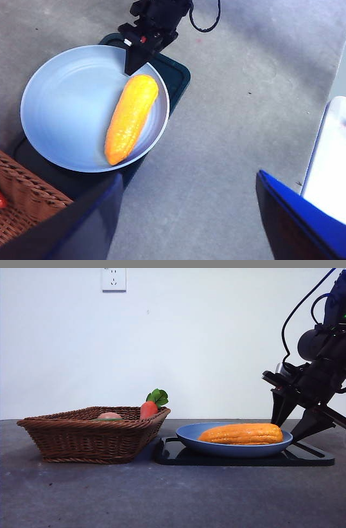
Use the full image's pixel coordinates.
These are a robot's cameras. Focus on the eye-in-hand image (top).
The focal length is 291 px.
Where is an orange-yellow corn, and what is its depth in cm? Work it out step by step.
Pixel: (130, 119)
Opposite edges: (108, 162), (149, 75)
Size in the image = √((149 − 108)² + (162 − 75)²) = 96 px
True size ≈ 14.4 cm
Distance = focal length × true size ÷ size in the image = 291 × 14.4 ÷ 96 = 43.7 cm
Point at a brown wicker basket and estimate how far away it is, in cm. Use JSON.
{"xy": [11, 213], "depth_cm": 35.6}
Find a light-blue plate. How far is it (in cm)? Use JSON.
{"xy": [70, 103], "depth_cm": 44.1}
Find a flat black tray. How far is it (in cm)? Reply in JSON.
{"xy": [173, 75], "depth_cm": 49.2}
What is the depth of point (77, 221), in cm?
8.3
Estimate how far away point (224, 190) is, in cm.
41.8
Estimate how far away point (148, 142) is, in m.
0.424
